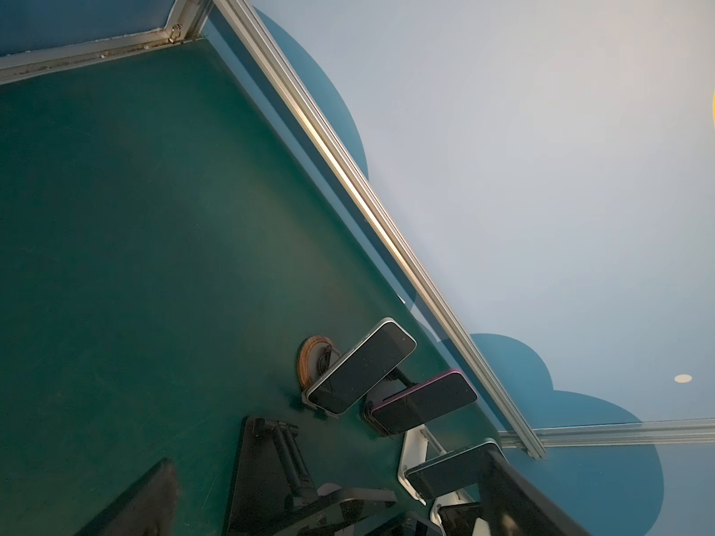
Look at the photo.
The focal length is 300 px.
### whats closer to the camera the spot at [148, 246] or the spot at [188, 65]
Should be the spot at [148, 246].

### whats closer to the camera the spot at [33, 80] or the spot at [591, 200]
Should be the spot at [33, 80].

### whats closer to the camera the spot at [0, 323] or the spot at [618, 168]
Should be the spot at [0, 323].

